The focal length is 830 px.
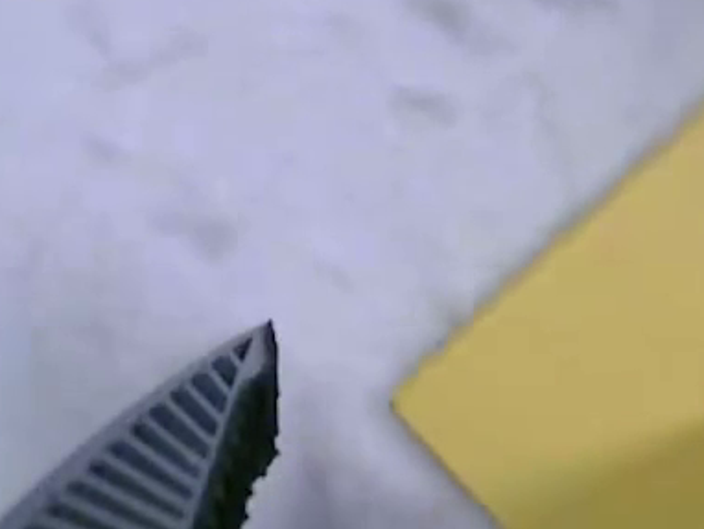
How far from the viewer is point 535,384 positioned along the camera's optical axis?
0.121 meters

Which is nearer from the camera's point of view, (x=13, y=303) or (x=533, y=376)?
(x=533, y=376)

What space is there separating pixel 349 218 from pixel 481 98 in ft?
0.090

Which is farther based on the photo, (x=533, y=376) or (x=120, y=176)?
(x=120, y=176)

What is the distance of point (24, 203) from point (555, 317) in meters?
0.093

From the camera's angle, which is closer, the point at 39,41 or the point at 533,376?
the point at 533,376

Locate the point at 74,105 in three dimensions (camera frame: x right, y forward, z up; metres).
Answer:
(-0.048, 0.142, 0.027)

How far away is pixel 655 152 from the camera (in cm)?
11.8

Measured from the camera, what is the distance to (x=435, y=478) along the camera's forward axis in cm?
13.3

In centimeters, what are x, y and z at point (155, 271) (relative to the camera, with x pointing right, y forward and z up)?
(-3.4, 14.2, -0.1)

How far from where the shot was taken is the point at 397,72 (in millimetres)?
126

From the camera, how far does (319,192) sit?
0.132 meters

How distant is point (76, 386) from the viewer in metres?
0.149

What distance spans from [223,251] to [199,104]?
25 mm

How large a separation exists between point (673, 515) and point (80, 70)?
0.115 metres

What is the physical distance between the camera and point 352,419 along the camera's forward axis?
0.136 m

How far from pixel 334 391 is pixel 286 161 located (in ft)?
0.124

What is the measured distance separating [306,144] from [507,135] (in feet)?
0.103

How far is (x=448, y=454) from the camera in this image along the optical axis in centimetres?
12.4

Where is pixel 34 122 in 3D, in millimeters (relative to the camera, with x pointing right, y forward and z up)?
(-56, 144, 25)

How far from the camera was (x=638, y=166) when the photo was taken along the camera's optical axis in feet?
0.389
